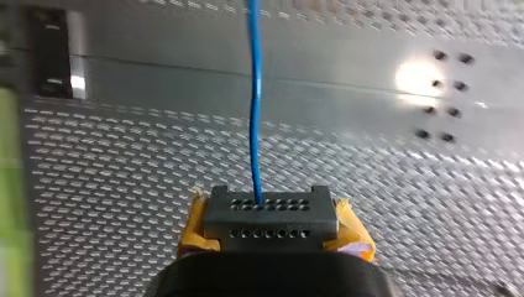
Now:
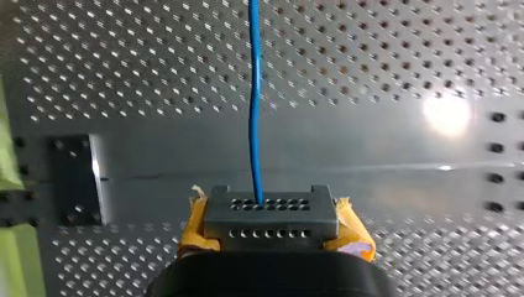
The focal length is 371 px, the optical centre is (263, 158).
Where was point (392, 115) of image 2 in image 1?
[354, 40]
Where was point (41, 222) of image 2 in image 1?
[17, 88]
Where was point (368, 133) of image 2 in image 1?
[331, 52]
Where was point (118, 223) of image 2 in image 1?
[93, 100]
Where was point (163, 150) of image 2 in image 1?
[142, 37]
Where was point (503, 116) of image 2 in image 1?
[446, 57]
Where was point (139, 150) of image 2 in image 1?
[118, 33]
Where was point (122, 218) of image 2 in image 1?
[96, 97]
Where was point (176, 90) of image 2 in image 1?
out of view
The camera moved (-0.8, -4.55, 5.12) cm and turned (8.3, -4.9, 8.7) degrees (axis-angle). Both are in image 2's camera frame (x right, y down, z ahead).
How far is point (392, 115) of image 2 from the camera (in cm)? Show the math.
Same point in image 1: (354, 40)
Lens distortion: small
Corrected for the turn = (354, 40) rotated by (-8.3, 4.9, -8.7) degrees = (369, 80)
Shift in y = 80 - 115 = -35 px
Pixels from centre = 80 - 158 = -78 px
Depth = (focal length * move down - pixels from centre * move ahead) / shift = (371 * (-4.55) - (-78) * 5.12) / (-35) = (-1688.05 - (-399.36)) / (-35) = -1288.69 / (-35) = 36.8 cm
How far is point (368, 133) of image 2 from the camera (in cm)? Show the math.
Same point in image 1: (331, 52)
Lens distortion: small
Corrected for the turn = (331, 52) rotated by (-8.3, 4.9, -8.7) degrees = (349, 96)
Shift in y = 96 - 133 = -37 px
Pixels from centre = 96 - 158 = -62 px
Depth = (focal length * move down - pixels from centre * move ahead) / shift = (371 * (-4.55) - (-62) * 5.12) / (-37) = (-1688.05 - (-317.44)) / (-37) = -1370.61 / (-37) = 37.0 cm
